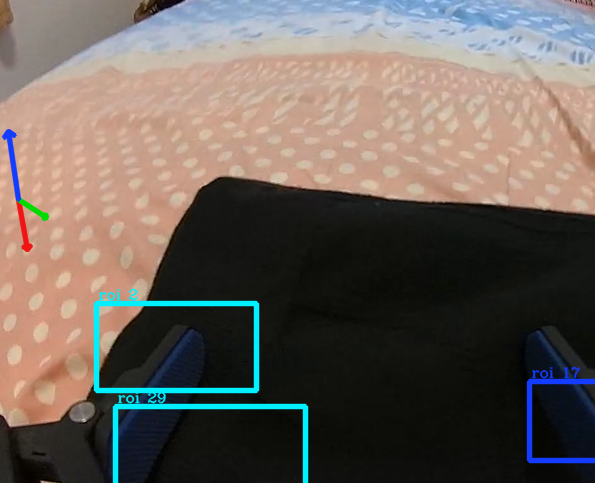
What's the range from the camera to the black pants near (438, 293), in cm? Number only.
11.4
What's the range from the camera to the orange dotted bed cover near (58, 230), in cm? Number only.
18.2
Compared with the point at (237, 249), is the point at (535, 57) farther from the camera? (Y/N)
Y
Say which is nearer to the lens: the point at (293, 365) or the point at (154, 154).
point at (293, 365)
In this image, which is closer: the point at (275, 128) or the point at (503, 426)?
point at (503, 426)
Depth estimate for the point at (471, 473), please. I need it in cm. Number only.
7.6
